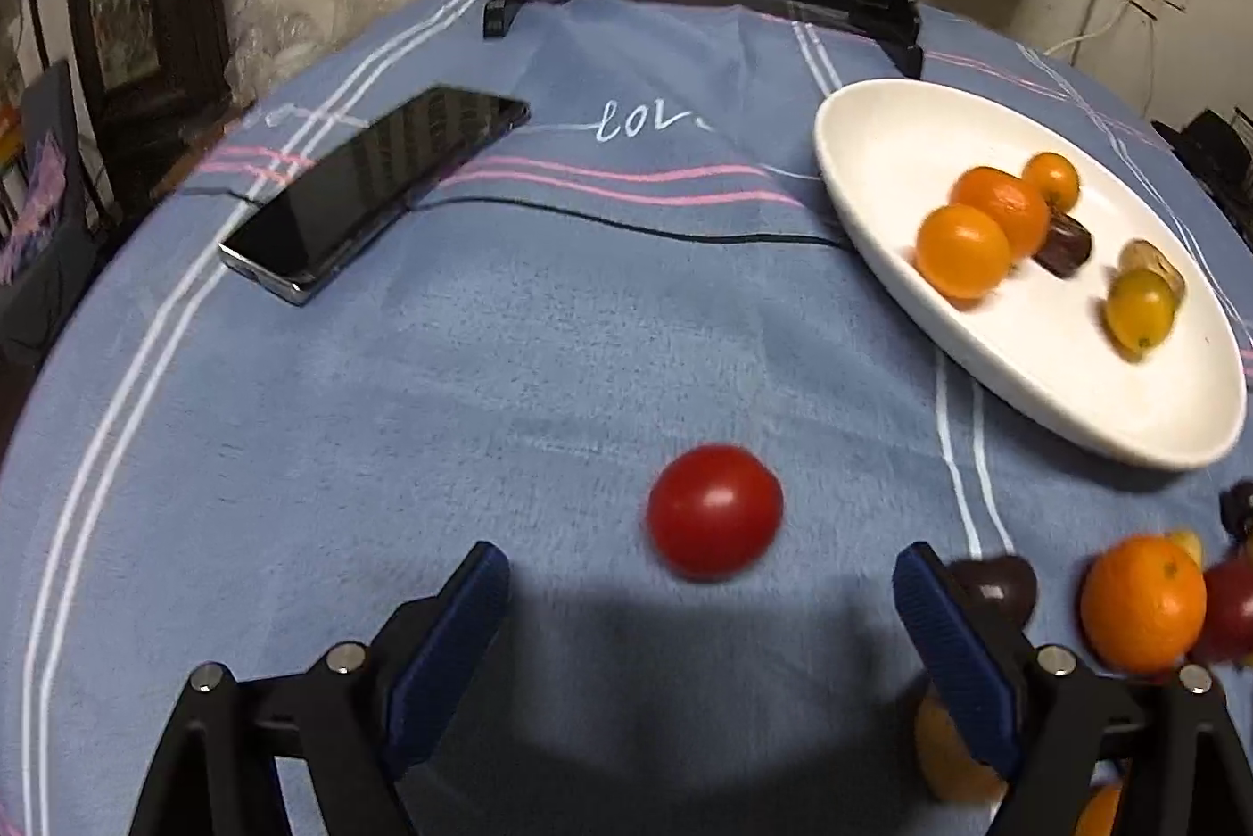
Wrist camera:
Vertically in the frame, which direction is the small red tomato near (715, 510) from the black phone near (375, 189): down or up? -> down
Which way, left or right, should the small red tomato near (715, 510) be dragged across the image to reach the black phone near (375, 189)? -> left
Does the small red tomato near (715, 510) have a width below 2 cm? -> no
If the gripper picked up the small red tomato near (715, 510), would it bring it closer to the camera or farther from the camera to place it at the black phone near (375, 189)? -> farther
